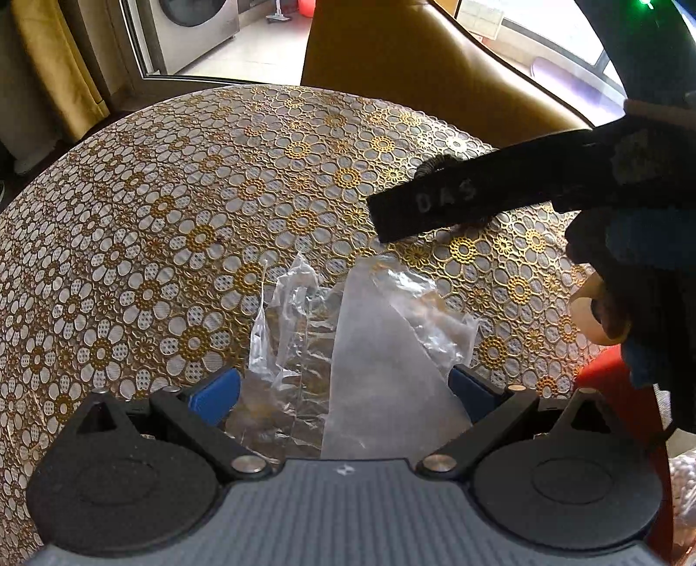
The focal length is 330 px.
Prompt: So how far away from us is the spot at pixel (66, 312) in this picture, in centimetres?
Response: Its depth is about 15.2 cm.

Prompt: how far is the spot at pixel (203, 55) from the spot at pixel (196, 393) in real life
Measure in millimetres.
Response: Around 1716 mm, point to point.

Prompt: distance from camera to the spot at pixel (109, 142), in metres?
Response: Around 0.215 m.

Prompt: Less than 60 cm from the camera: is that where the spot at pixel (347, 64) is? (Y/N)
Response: Y.

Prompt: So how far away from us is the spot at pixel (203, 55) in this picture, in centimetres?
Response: The camera is 117.0 cm from the spot at pixel (203, 55).

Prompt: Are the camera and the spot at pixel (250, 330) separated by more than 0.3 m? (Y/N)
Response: N.

